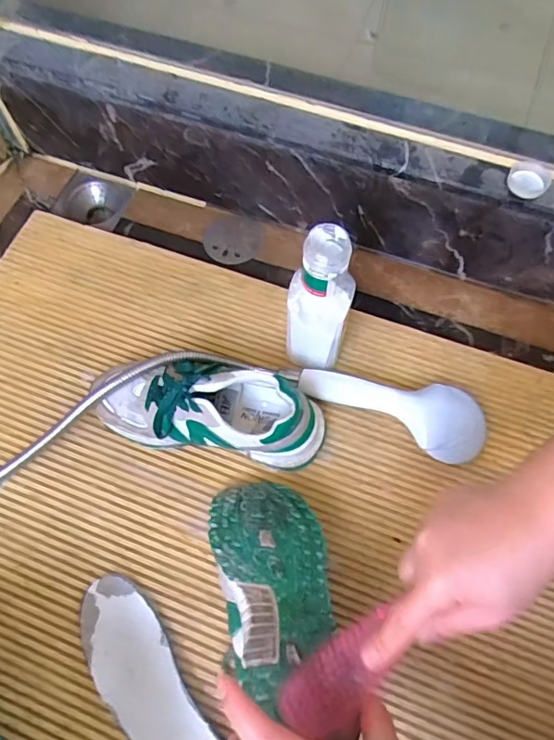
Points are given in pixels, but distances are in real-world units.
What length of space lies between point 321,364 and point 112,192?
0.393 metres

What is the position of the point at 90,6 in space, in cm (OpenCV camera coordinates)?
(-31.2, -60.7, 86.2)

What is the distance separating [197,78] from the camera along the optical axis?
1.883ft

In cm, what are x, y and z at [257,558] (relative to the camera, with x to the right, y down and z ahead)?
(-1.7, 16.2, 44.5)

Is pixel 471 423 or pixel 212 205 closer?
pixel 471 423

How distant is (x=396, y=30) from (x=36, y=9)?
0.489 meters

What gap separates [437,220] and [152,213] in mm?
367

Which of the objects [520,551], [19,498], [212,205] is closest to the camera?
[520,551]

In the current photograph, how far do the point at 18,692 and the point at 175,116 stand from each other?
0.600m

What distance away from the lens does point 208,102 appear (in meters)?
0.567

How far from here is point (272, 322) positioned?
0.622 metres

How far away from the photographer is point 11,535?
0.524m

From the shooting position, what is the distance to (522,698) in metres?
0.470

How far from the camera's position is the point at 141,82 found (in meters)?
0.573

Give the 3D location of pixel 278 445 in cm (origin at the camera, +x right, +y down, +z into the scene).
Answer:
(0.1, 7.2, 49.5)

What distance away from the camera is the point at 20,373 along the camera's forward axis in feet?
1.944

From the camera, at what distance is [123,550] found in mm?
521

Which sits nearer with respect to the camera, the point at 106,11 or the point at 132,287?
the point at 132,287

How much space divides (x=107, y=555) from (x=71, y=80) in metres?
0.519

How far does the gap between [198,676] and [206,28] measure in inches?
37.34

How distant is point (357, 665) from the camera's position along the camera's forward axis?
354 mm

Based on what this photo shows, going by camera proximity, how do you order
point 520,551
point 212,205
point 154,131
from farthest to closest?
1. point 212,205
2. point 154,131
3. point 520,551
